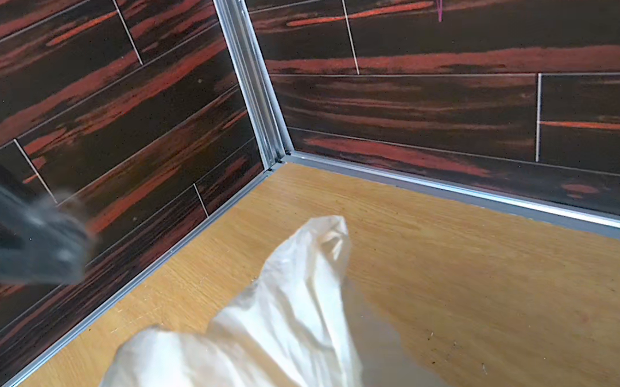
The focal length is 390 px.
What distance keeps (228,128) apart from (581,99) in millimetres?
522

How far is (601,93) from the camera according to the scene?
1.483 ft

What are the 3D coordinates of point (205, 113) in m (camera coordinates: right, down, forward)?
(-0.201, -0.142, 0.714)

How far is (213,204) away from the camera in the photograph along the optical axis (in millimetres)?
773

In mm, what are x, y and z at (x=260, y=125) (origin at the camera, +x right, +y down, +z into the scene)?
(-106, -128, 794)

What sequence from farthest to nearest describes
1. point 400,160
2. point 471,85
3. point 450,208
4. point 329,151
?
point 329,151 → point 400,160 → point 450,208 → point 471,85

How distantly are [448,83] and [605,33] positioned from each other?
0.151 m

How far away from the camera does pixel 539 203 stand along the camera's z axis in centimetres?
54.5

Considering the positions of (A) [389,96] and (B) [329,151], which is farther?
(B) [329,151]

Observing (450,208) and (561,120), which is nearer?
(561,120)

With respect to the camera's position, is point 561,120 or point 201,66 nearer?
point 561,120

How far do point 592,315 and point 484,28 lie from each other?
28.5cm

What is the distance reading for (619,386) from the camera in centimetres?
35.8

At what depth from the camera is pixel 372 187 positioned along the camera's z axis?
0.647 meters

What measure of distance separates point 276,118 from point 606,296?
0.558 metres

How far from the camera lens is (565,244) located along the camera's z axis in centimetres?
48.4

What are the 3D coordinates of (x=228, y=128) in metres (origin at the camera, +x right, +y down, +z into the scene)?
(-0.167, -0.121, 0.761)

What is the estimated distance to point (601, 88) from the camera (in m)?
0.449

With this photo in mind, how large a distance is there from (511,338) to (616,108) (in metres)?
0.231

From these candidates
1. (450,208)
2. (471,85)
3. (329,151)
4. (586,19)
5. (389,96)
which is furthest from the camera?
(329,151)

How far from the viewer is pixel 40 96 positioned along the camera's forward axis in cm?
49.6

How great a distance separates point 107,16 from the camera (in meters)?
0.547

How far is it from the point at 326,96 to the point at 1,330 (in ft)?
2.124
